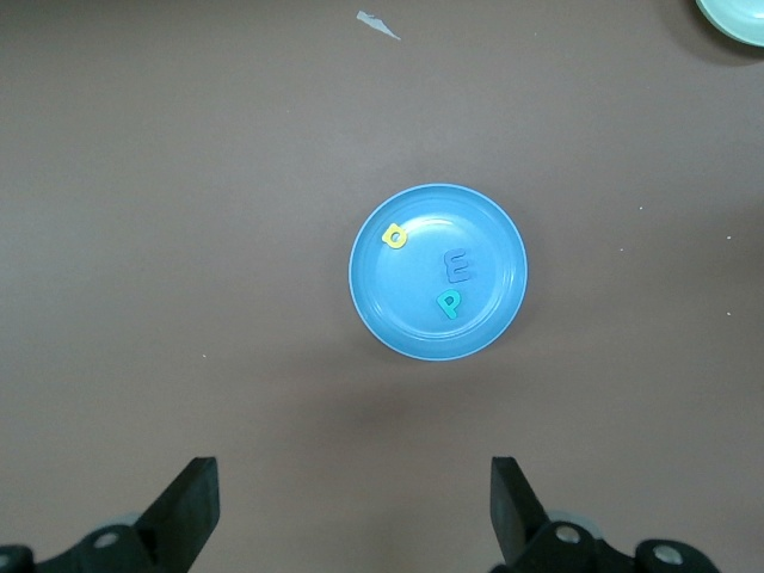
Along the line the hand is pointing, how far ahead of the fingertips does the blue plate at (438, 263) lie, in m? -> 0.372 meters.
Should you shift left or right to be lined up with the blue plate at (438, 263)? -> Right, no doubt.
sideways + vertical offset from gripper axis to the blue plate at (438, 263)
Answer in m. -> Go 0.070 meters right and 0.062 meters up.
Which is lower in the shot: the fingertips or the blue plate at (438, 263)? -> The fingertips are lower in the shot.
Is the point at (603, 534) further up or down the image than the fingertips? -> In the image, the point at (603, 534) appears further down.
